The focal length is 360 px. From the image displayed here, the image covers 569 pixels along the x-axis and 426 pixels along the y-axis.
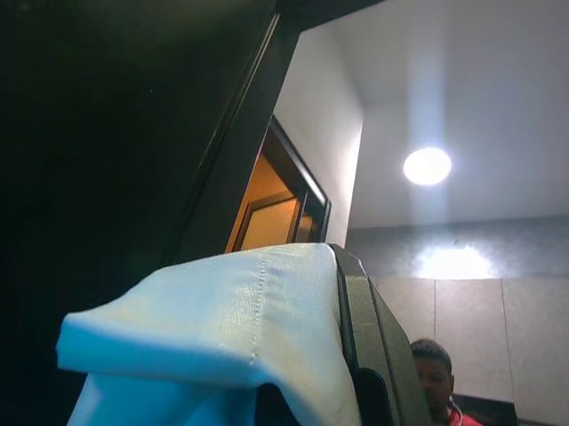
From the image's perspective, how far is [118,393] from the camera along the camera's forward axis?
0.07 meters

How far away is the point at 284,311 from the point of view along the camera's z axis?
72mm

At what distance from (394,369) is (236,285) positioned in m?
0.04

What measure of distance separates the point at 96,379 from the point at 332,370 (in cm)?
4.7

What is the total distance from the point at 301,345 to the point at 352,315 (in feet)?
0.05

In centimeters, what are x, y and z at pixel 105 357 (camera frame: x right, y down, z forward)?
(-3.4, 2.8, 6.7)

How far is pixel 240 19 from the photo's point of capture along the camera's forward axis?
2.867 feet

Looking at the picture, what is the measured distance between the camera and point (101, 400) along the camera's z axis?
7.5 cm

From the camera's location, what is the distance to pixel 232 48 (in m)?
0.85

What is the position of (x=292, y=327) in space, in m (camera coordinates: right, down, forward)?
(0.001, 0.023, 0.069)

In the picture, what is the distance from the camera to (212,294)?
7.6 centimetres

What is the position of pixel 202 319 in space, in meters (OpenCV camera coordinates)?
(-0.016, 0.021, 0.069)

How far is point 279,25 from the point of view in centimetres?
95.8

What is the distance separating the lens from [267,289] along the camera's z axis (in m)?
0.08

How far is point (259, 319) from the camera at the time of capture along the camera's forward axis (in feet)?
0.23
